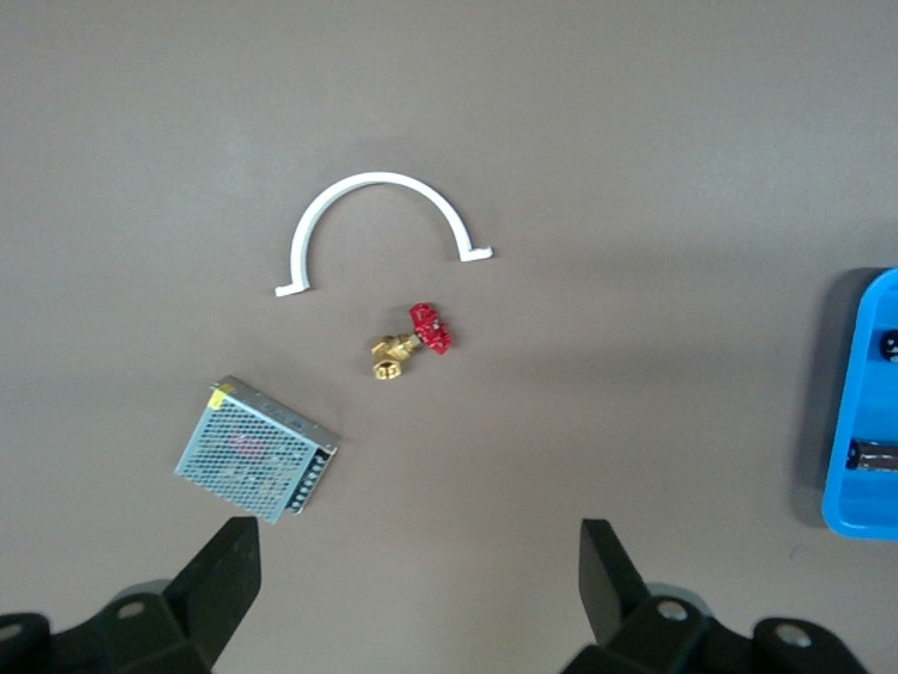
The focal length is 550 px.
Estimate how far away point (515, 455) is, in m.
0.550
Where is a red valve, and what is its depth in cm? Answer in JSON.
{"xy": [431, 330], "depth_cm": 48.1}
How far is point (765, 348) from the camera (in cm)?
51.9
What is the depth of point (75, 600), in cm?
60.2
